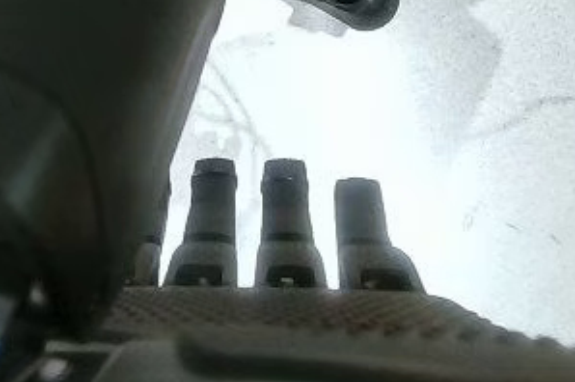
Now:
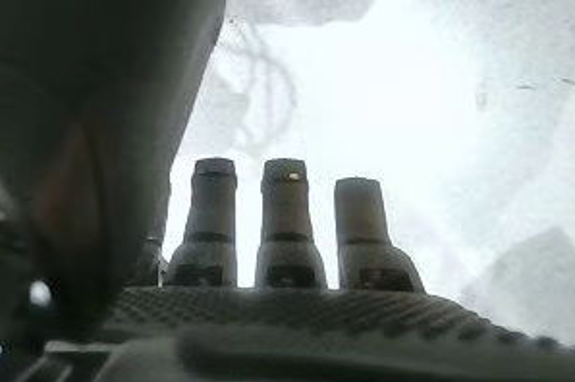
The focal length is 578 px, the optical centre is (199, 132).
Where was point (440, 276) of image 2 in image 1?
out of view
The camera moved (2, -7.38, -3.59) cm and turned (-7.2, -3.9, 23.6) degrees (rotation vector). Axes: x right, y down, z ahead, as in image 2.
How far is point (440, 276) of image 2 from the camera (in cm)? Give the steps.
Match in image 1: out of view, so can't triangulate
Estimated depth: about 73.4 cm
